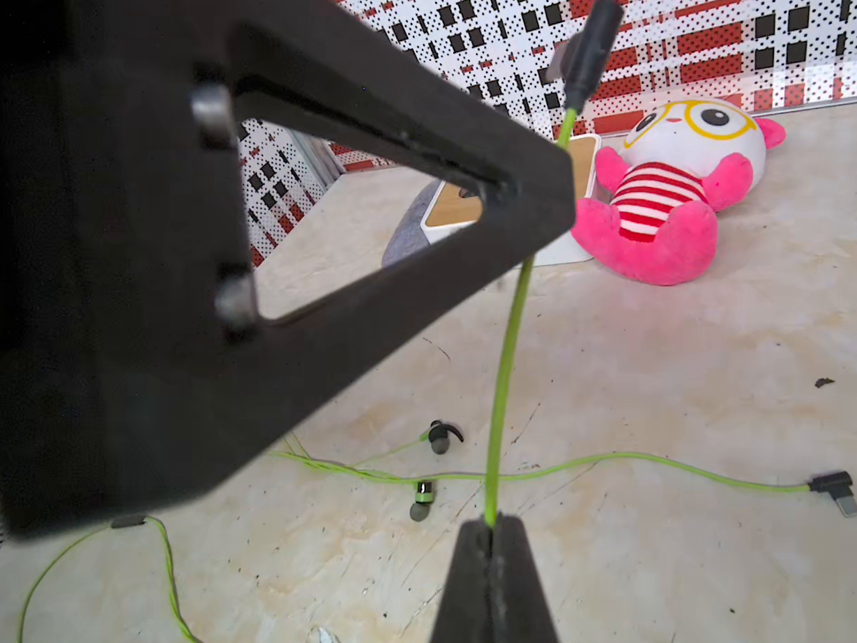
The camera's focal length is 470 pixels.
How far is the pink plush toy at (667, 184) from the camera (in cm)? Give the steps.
True size ≈ 16.7 cm
Opposite edges: (616, 272), (718, 100)
Size in the image = √((718 − 616)² + (272 − 100)²) = 200 px
Distance from the camera = focal length × true size ÷ size in the image = 470 × 16.7 ÷ 200 = 39.2 cm
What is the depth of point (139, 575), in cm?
38.7
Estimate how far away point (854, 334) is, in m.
0.313
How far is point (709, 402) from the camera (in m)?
0.316
